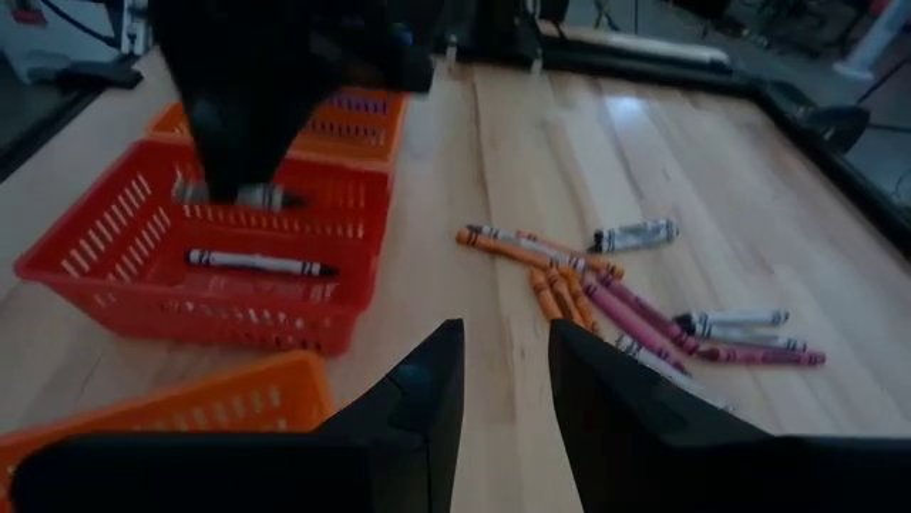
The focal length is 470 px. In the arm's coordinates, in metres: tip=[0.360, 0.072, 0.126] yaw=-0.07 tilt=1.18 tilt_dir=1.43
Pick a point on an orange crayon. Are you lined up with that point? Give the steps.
Orange crayon: pixel (535, 277)
Where the gripper would land if lowered straight down: below the image
Offset right in the image ~ 0.063 m
Offset up in the image ~ 0.157 m
Image right, in the arm's axes = (cos(yaw), sin(yaw)) = (cos(-0.07), sin(-0.07)) = (0.998, -0.070)
Image up, in the arm's axes = (-sin(yaw), cos(yaw)) = (0.070, 0.998)
Move = offset right * image right + offset up * image up = 0.063 * (0.998, -0.070) + 0.157 * (0.070, 0.998) = (0.074, 0.152) m
Target = tip + move = (0.360, 0.072) + (0.074, 0.152) = (0.434, 0.224) m
Distance to move = sqrt(0.074**2 + 0.152**2) = 0.169 m
Lined up (within 0.02 m)? 0.169 >= 0.02, so no
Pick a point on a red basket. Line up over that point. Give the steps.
Red basket: pixel (106, 257)
Where the gripper would land if lowered straight down: below the image
Offset right in the image ~ -0.180 m
Offset up in the image ~ 0.109 m
Image right, in the arm's axes = (cos(yaw), sin(yaw)) = (cos(-0.07), sin(-0.07)) = (0.998, -0.070)
Image up, in the arm's axes = (-sin(yaw), cos(yaw)) = (0.070, 0.998)
Move = offset right * image right + offset up * image up = -0.180 * (0.998, -0.070) + 0.109 * (0.070, 0.998) = (-0.172, 0.121) m
Target = tip + move = (0.360, 0.072) + (-0.172, 0.121) = (0.188, 0.193) m
Distance to move = sqrt((-0.172)**2 + 0.121**2) = 0.210 m
Lined up before the move (within 0.02 m)? 0.210 >= 0.02, so no
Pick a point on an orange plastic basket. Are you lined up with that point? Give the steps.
Orange plastic basket: pixel (271, 396)
Where the gripper would land if lowered straight down: below the image
Offset right in the image ~ -0.075 m
Offset up in the image ~ 0.035 m
Image right, in the arm's axes = (cos(yaw), sin(yaw)) = (cos(-0.07), sin(-0.07)) = (0.998, -0.070)
Image up, in the arm's axes = (-sin(yaw), cos(yaw)) = (0.070, 0.998)
Move = offset right * image right + offset up * image up = -0.075 * (0.998, -0.070) + 0.035 * (0.070, 0.998) = (-0.072, 0.040) m
Target = tip + move = (0.360, 0.072) + (-0.072, 0.040) = (0.288, 0.112) m
Distance to move = sqrt((-0.072)**2 + 0.040**2) = 0.082 m
Lined up (within 0.02 m)? 0.082 >= 0.02, so no
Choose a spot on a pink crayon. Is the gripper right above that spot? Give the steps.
Pink crayon: pixel (631, 322)
Where the gripper would land if lowered straight down: below the image
Offset right in the image ~ 0.124 m
Offset up in the image ~ 0.125 m
Image right, in the arm's axes = (cos(yaw), sin(yaw)) = (cos(-0.07), sin(-0.07)) = (0.998, -0.070)
Image up, in the arm's axes = (-sin(yaw), cos(yaw)) = (0.070, 0.998)
Move = offset right * image right + offset up * image up = 0.124 * (0.998, -0.070) + 0.125 * (0.070, 0.998) = (0.133, 0.116) m
Target = tip + move = (0.360, 0.072) + (0.133, 0.116) = (0.493, 0.188) m
Distance to move = sqrt(0.133**2 + 0.116**2) = 0.176 m
Lined up (within 0.02 m)? 0.176 >= 0.02, so no
